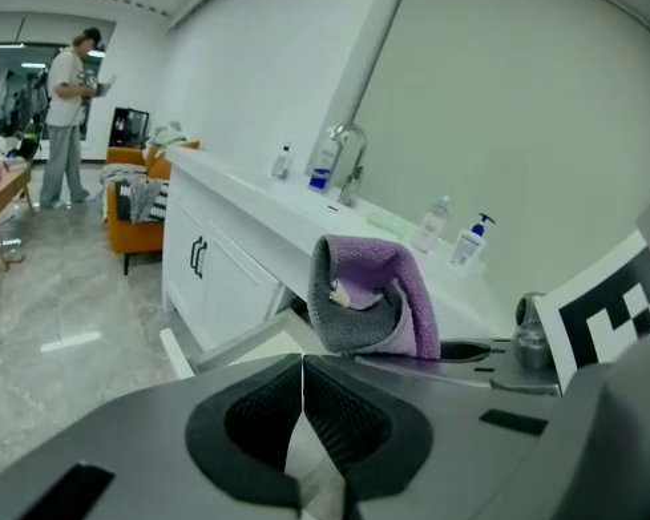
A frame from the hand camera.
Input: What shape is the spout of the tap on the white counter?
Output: A curved arch
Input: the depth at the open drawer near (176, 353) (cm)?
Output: About 19.2 cm.
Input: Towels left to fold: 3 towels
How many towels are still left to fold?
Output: 3 towels
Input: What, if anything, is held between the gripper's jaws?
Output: The gripper's jaws don't appear to be holding anything.
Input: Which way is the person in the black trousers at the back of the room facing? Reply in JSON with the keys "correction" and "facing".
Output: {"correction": "The person's trousers are grey-blue, not black", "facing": "right"}
